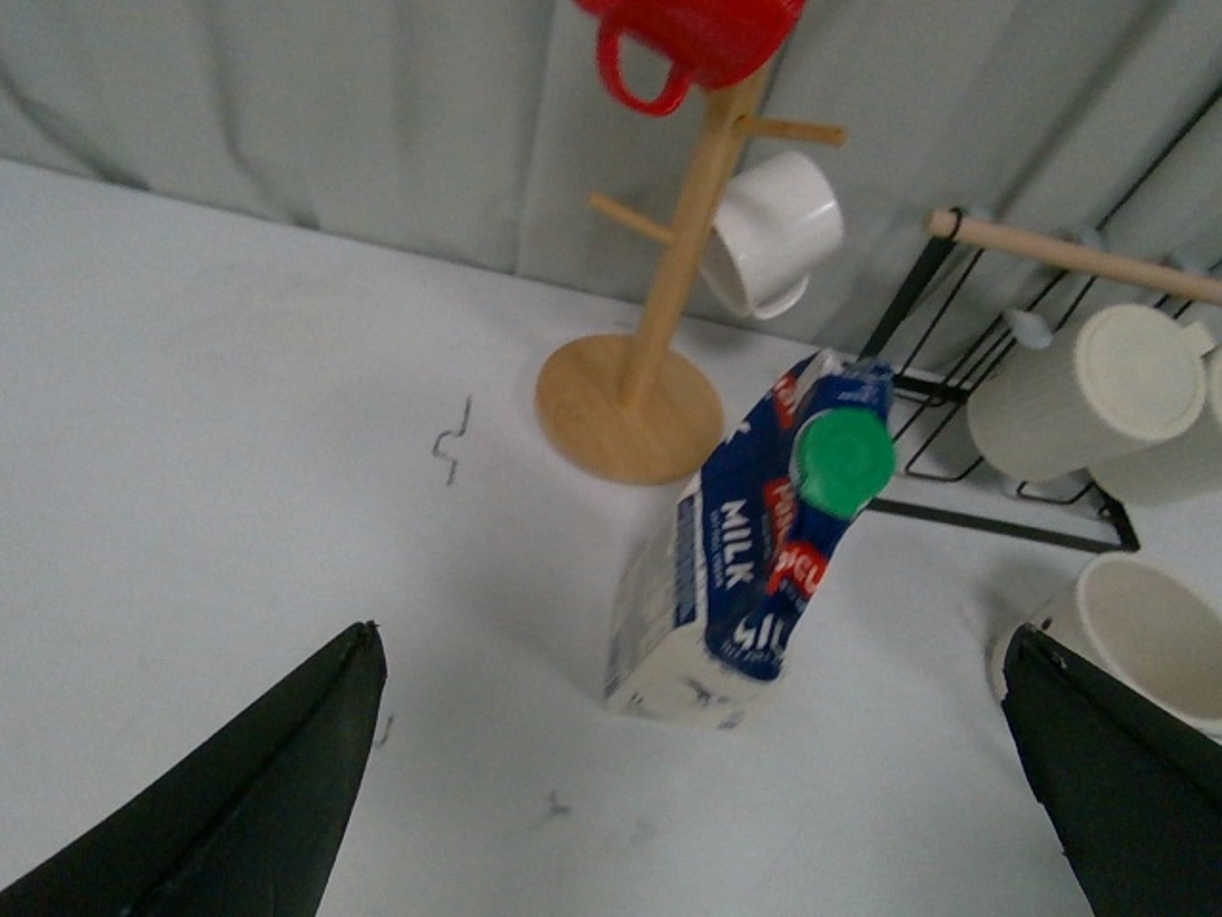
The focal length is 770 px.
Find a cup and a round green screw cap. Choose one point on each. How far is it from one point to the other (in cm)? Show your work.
Cup: pixel (778, 220), depth ~ 40.1 cm
Round green screw cap: pixel (846, 449), depth ~ 24.2 cm
Offset across the image ~ 12.6 cm
Depth offset = 40.1 - 24.2 = 15.9 cm
Total distance = sqrt(offset across the image**2 + depth offset**2) = sqrt(12.6**2 + 15.9**2) = 20.3 cm
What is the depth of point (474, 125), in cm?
45.9
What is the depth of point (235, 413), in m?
0.446
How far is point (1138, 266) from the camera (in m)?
0.419
